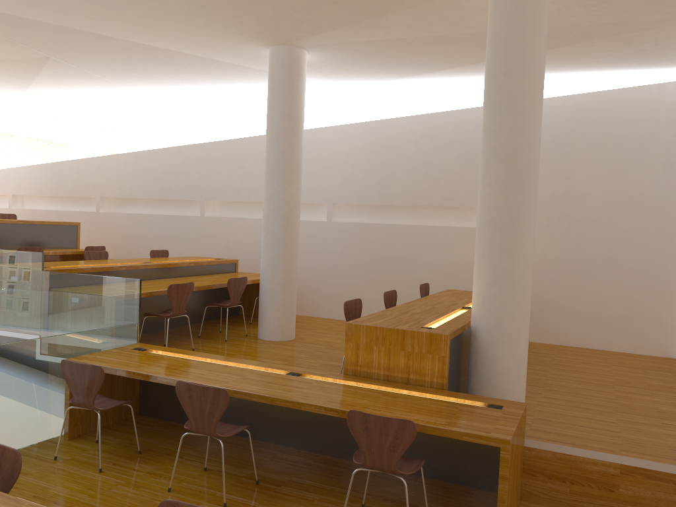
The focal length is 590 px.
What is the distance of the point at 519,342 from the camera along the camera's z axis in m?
4.25

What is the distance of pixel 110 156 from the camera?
994cm

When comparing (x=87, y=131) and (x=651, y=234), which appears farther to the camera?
(x=87, y=131)

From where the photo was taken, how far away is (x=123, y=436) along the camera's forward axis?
14.6 feet

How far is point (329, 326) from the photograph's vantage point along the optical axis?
7.68 metres

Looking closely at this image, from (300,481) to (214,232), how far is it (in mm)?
5838

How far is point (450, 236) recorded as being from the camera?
7.61 metres

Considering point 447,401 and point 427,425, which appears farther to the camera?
point 447,401

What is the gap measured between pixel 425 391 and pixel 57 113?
9437 millimetres

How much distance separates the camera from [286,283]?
6541 millimetres

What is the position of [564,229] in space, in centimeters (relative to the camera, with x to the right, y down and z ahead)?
(273, -29, 705)

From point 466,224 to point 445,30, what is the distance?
287cm

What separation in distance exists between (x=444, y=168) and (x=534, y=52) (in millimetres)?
3488

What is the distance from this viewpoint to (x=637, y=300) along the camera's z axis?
266 inches

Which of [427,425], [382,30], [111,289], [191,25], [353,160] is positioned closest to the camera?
[427,425]

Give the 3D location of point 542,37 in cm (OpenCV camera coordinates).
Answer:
(147, -154, 419)

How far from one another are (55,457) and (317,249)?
4.92 meters

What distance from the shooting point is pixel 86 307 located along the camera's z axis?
5.21 meters

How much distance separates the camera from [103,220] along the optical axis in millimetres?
10026

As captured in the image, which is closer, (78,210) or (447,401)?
(447,401)

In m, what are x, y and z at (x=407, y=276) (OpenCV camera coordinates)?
(0.93, 0.31, 7.86)

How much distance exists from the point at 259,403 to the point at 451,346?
1.54m

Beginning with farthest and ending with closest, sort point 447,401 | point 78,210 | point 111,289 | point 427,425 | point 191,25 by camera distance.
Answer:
point 78,210 > point 191,25 > point 111,289 > point 447,401 > point 427,425
